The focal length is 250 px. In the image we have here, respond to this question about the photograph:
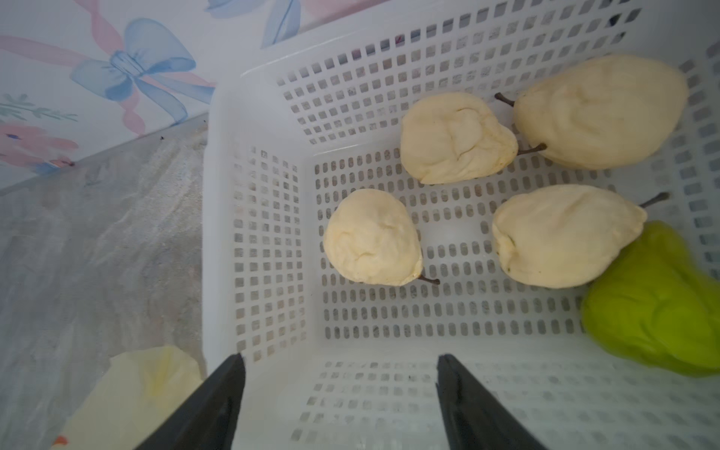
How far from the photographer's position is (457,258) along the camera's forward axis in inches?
9.14

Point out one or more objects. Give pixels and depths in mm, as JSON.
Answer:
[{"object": "white perforated basket", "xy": [264, 234], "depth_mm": 217}]

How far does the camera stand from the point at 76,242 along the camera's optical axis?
374 millimetres

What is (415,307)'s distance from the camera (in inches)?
9.28

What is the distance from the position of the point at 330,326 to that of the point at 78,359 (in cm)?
36.6

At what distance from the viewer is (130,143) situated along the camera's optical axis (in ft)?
1.249

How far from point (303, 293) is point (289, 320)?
2.8 centimetres

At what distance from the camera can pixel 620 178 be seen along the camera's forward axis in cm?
20.6

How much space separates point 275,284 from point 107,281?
0.983ft

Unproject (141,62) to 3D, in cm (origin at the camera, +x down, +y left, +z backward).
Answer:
(-17.6, 23.4, -29.0)

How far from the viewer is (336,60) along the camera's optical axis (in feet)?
0.652

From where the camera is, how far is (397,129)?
0.253m

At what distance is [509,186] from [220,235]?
0.245m

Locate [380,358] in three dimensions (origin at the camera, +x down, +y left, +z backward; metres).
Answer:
(0.110, -0.032, -0.222)

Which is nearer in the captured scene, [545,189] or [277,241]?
[545,189]

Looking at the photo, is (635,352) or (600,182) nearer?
(635,352)

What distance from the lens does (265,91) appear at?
0.692ft

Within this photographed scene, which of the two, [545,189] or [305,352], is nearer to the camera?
[545,189]
